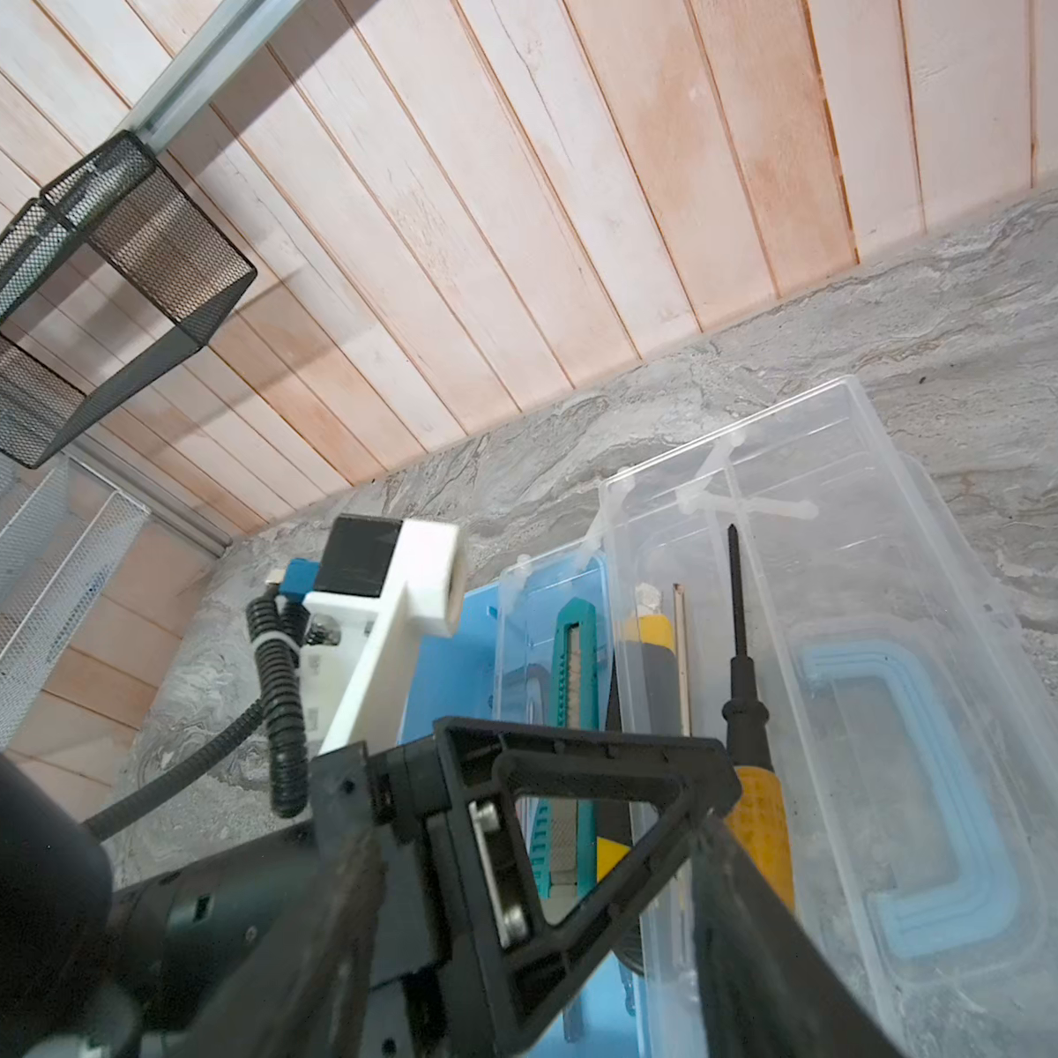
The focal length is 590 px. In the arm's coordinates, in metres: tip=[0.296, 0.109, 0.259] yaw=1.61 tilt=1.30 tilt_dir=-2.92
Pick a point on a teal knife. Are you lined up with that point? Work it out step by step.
Teal knife: at (575, 697)
Going straight down, the gripper lands at: (851, 1022)
Error right in the picture ≈ -0.073 m
Error up in the picture ≈ 0.121 m
Picture right, in the arm's axes = (cos(yaw), sin(yaw)) = (cos(1.61), sin(1.61)) = (-0.039, 0.999)
Picture up, in the arm's axes = (-sin(yaw), cos(yaw)) = (-0.999, -0.039)
Move = error right · picture right + error up · picture up = -0.073 · (-0.039, 0.999) + 0.121 · (-0.999, -0.039) = (-0.118, -0.078) m
New position = tip + move = (0.296, 0.109) + (-0.118, -0.078) = (0.178, 0.031) m
Length of the move = √((-0.118)² + (-0.078)²) = 0.141 m
Lined up (within 0.02 m)? 0.141 ≥ 0.02, so no
